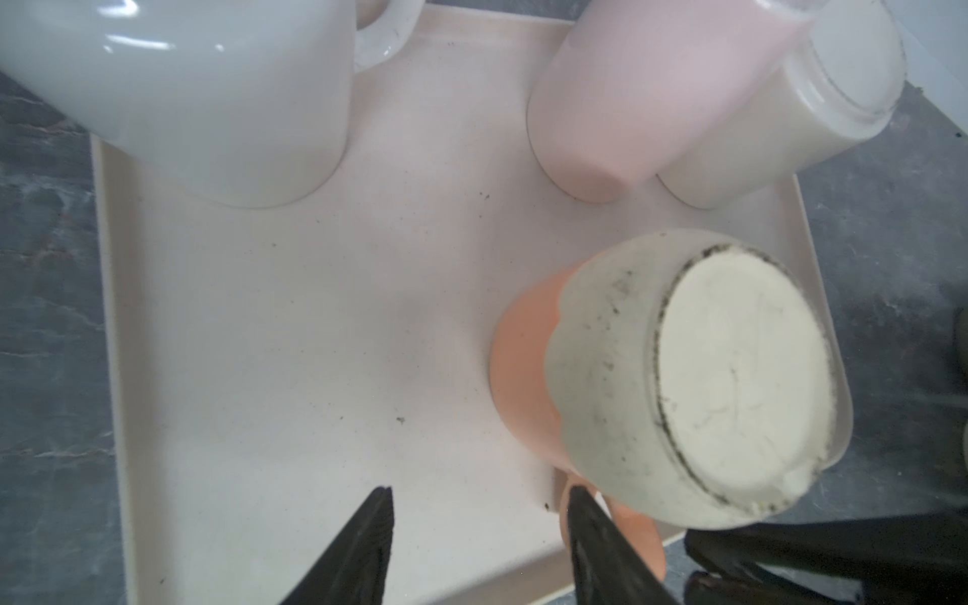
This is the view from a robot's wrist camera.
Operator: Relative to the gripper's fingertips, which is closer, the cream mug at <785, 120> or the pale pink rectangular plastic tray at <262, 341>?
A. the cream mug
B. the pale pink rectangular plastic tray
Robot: B
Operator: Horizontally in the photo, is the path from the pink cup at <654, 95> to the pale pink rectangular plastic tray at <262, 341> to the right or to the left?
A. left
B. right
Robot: A
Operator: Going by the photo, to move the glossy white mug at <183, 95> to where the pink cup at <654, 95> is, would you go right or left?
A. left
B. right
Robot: B
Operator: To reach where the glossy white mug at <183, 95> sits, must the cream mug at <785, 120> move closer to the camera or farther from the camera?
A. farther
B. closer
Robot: B
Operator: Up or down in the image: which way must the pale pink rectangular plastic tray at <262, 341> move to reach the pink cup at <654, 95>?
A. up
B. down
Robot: A
